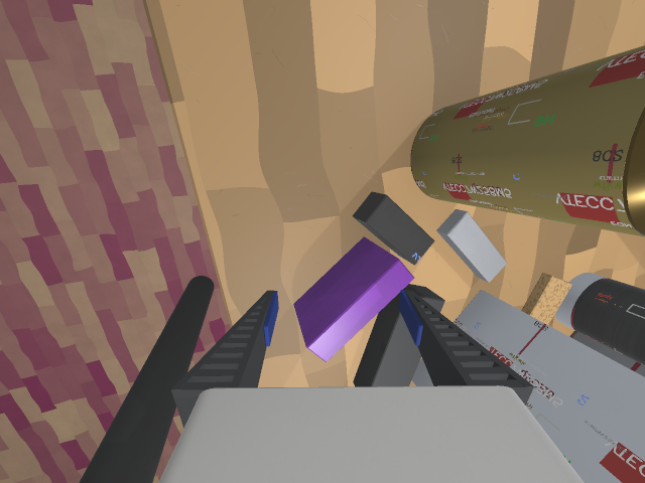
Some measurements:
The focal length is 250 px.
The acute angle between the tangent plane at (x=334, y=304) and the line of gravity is 0 deg.
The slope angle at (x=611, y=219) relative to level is 89 deg.
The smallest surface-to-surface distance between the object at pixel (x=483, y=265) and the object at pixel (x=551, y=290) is 0.069 metres.
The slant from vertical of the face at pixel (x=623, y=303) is 0 deg.
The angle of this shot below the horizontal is 68 deg.
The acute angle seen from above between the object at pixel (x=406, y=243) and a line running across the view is 40 deg.
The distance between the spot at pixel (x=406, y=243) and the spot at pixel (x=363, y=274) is 0.042 metres.
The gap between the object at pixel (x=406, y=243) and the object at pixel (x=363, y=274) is 0.006 metres.
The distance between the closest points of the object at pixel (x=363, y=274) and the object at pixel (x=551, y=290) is 0.185 metres.
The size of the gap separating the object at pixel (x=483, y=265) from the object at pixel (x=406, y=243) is 0.018 metres.
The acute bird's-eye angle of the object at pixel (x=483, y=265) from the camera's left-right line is 43 deg.
